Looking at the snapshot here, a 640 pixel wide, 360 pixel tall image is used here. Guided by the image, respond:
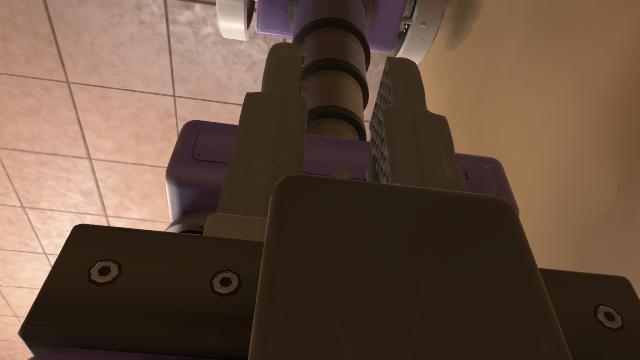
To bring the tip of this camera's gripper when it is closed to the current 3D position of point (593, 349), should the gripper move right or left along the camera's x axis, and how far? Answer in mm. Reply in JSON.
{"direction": "right", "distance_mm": 35}

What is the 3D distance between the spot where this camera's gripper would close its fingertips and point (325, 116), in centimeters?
56.2

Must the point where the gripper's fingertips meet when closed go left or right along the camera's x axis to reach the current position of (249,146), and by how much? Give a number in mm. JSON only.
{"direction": "left", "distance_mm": 23}

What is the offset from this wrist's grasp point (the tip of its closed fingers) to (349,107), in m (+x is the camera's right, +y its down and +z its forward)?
(0.041, -0.084, 0.576)

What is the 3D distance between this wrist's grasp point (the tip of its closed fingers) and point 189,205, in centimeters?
35.8

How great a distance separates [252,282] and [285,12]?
1.083 metres

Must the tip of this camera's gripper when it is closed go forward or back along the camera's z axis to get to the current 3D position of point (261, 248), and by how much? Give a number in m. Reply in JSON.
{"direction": "back", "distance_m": 0.080}

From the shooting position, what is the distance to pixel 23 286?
8.772 feet

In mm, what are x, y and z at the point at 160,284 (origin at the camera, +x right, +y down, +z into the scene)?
(-23, 15, 68)

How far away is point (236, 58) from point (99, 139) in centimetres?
71.0

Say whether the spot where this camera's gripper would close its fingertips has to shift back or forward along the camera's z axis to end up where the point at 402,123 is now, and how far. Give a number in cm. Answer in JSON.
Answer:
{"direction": "back", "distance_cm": 3.4}

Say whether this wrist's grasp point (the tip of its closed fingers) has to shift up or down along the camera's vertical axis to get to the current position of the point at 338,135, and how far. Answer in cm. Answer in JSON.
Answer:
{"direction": "up", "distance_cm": 3.5}

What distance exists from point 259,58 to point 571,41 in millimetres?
1069

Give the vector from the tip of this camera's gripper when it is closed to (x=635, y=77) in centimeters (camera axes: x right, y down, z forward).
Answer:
(38.6, -9.6, 41.7)

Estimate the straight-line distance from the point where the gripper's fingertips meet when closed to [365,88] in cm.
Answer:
68.0

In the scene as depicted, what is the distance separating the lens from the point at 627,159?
0.569 metres

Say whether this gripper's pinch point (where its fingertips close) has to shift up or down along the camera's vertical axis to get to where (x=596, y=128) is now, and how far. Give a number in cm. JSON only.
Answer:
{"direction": "up", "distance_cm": 3.9}

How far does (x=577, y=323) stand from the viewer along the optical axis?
0.072m

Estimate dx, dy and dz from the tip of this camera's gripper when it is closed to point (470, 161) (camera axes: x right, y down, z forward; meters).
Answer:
(0.166, 0.010, 0.372)

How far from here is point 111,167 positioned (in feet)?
6.447
